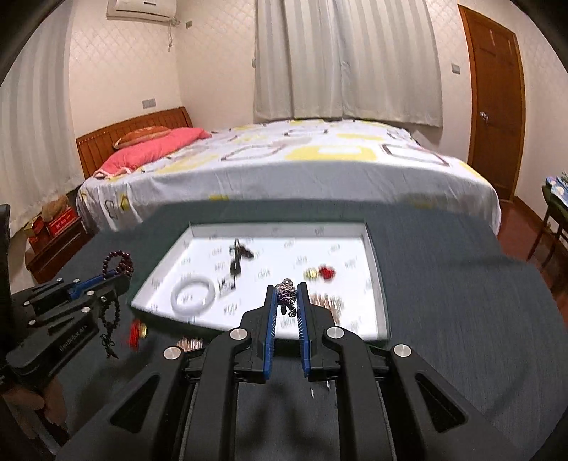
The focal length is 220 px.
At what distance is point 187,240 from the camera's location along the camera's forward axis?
15.16 inches

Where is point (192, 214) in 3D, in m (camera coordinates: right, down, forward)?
(-0.254, -0.065, 0.546)

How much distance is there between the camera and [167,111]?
65.59 inches

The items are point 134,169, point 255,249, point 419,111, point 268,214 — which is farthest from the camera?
point 419,111

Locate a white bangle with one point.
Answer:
(194, 296)

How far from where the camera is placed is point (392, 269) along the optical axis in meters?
0.288

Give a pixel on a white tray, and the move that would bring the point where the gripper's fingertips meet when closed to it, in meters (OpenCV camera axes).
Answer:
(346,254), offset (0.088, -0.012, 0.193)

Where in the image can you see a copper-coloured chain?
[190, 342]

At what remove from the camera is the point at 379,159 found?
0.499 meters

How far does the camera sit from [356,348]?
6.9cm

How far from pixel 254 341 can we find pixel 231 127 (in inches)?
88.26

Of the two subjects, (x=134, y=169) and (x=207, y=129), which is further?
(x=207, y=129)

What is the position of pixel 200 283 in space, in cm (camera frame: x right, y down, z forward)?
(-13.0, 6.8, 30.3)

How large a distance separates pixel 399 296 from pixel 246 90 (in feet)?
6.936

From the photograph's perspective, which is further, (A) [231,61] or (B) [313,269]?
(A) [231,61]

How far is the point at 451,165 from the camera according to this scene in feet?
1.590

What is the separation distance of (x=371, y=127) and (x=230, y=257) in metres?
1.353

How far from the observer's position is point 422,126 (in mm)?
1431

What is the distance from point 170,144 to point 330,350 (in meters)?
1.579

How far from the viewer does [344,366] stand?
0.200ft

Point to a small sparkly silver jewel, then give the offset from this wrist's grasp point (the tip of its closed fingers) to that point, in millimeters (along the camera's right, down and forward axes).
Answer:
(287, 296), offset (-1, -2, -3)
